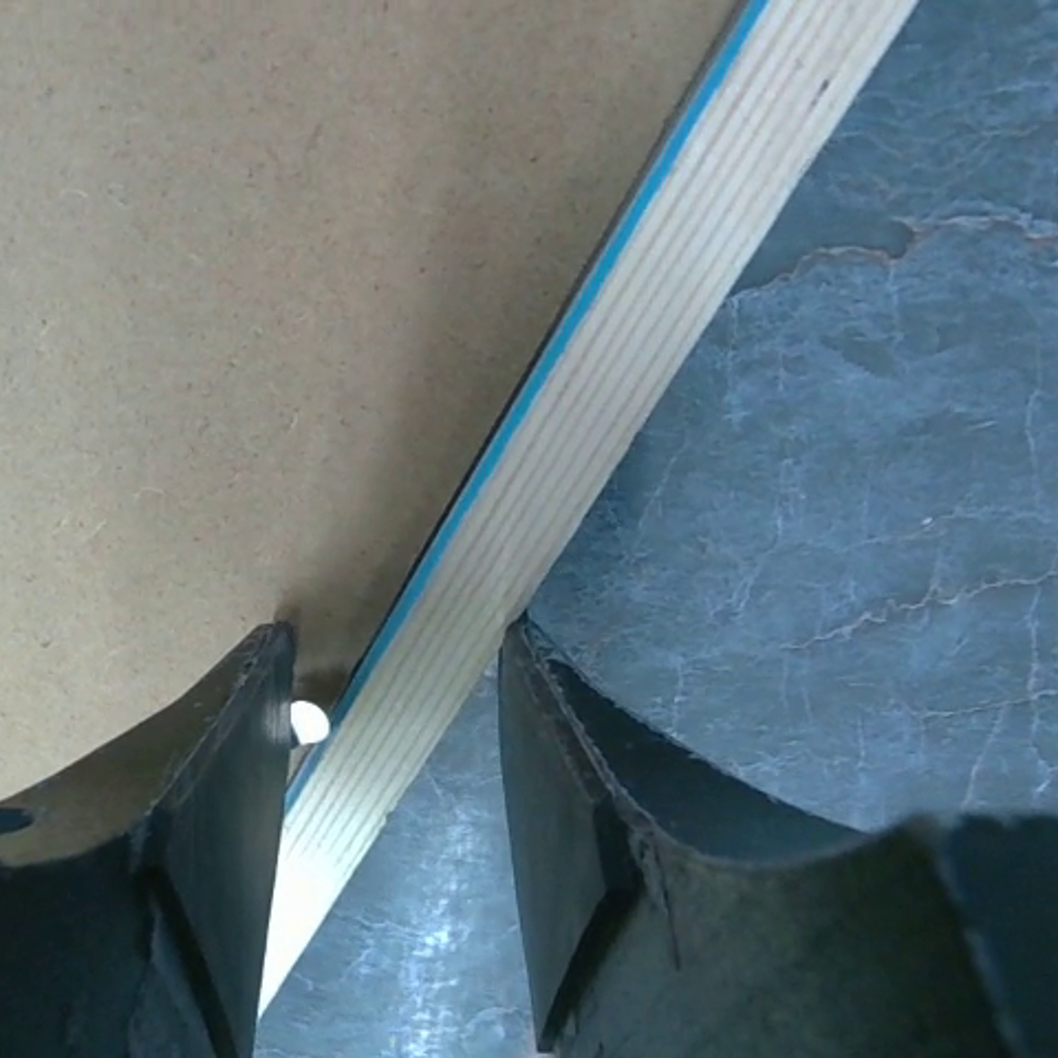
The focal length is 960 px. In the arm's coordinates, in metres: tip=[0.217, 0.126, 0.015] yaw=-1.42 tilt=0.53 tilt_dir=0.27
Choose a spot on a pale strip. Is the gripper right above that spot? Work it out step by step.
Pale strip: pixel (812, 45)
Going straight down, the gripper lands at: (390, 639)
Offset right in the picture ≈ 0.050 m
Offset up in the picture ≈ 0.082 m
Picture right, in the arm's axes = (cos(yaw), sin(yaw)) = (cos(-1.42), sin(-1.42)) = (0.150, -0.989)
Picture up, in the arm's axes = (-sin(yaw), cos(yaw)) = (0.989, 0.150)
Move = offset right × picture right + offset up × picture up = 0.050 × (0.150, -0.989) + 0.082 × (0.989, 0.150) = (0.089, -0.037) m
Target = tip + move = (0.217, 0.126) + (0.089, -0.037) = (0.306, 0.089) m
Distance to move = √(0.089² + (-0.037)²) = 0.096 m
Lined up (within 0.02 m)? 0.096 ≥ 0.02, so no
